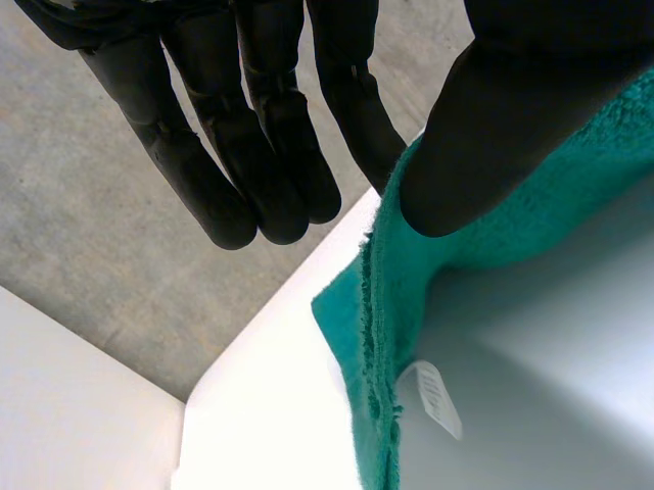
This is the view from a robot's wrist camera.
**For this image, is the surface at (289,464) less than 50 centimeters away from the camera?**
yes

**Now find how far the surface at (5,130) is from the surface at (380,62). (Unit: cm)**
50.1

**How far is the surface at (380,62) from me, looking through this camera (cm)?**
59.6

